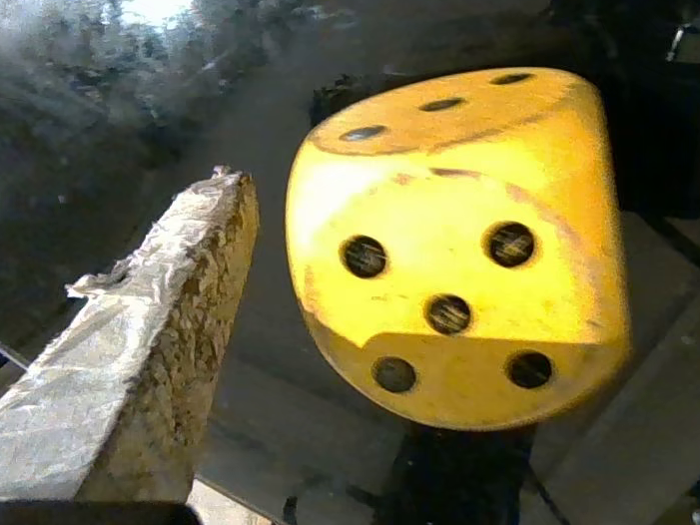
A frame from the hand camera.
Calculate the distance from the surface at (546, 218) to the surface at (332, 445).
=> Estimated: 11.4 cm.
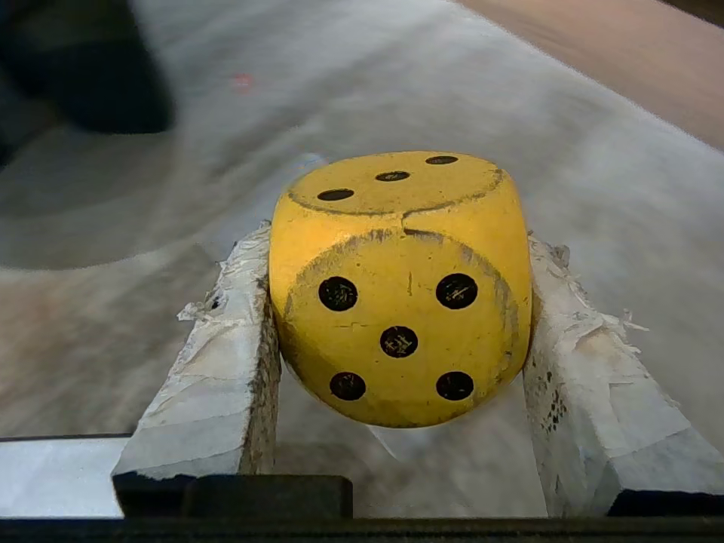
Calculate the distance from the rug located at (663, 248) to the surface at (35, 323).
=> Estimated: 105.5 cm.
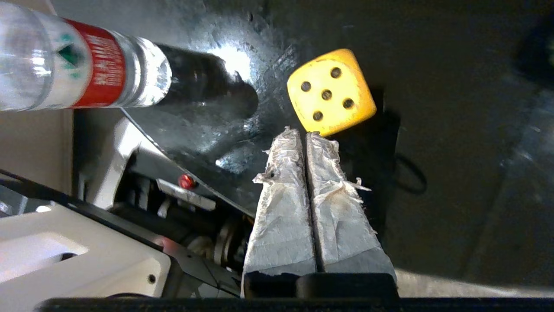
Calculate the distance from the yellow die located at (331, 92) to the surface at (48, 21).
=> Estimated: 18.8 cm.
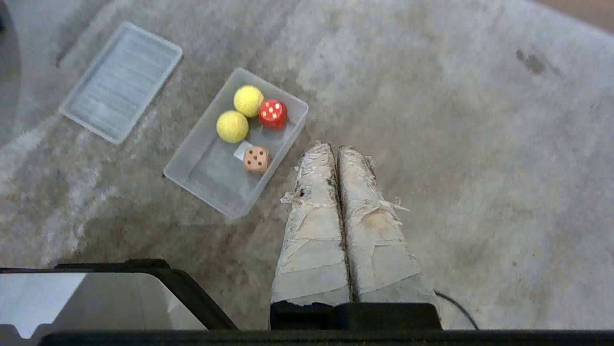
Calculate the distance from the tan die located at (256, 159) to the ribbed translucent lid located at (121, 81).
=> Estimated: 41.2 cm.
